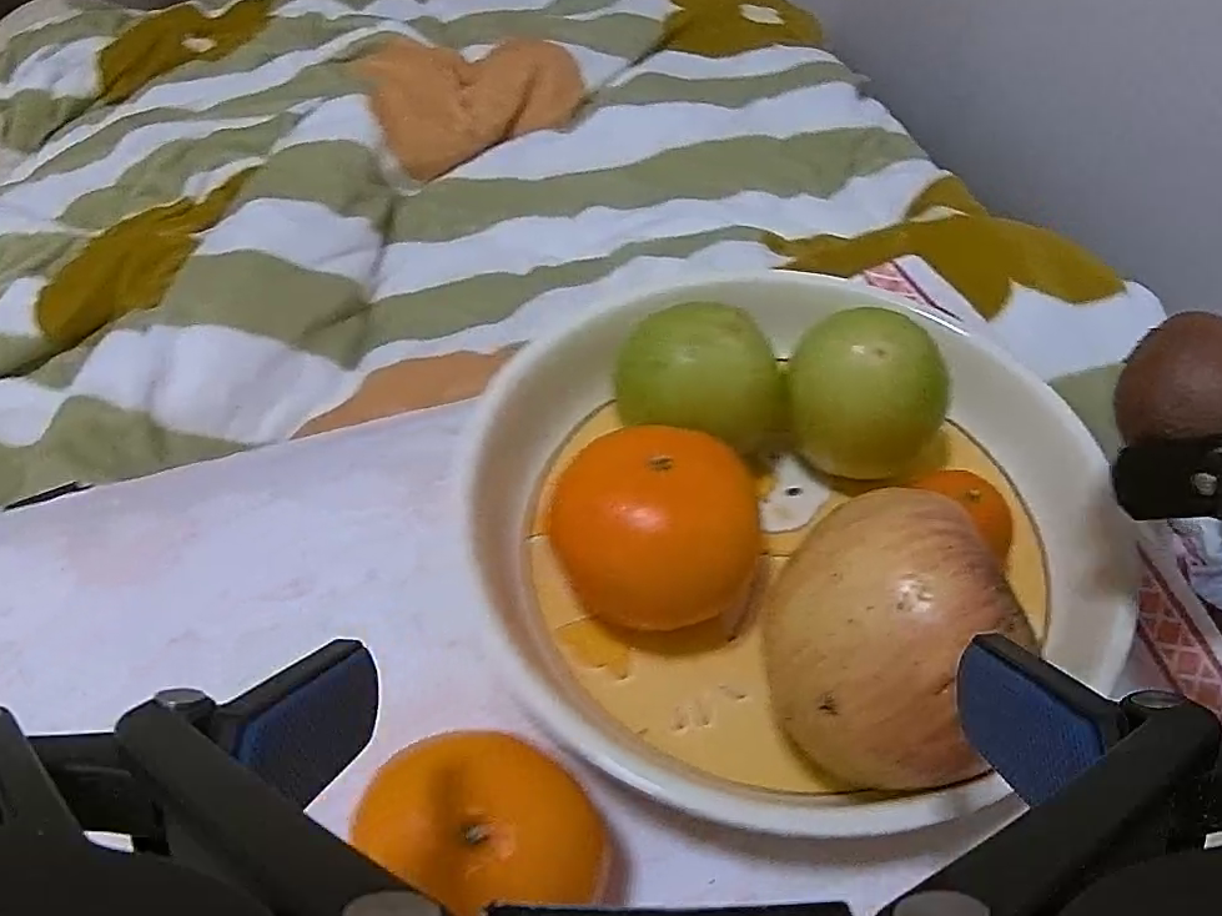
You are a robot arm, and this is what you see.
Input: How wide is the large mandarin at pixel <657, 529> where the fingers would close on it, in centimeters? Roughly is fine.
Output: Roughly 6 cm.
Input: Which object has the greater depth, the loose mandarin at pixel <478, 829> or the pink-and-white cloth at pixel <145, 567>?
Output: The pink-and-white cloth.
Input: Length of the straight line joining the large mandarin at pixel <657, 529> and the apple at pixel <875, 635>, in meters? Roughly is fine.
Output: Roughly 0.07 m.
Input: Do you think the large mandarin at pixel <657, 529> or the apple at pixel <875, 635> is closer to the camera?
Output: The apple.
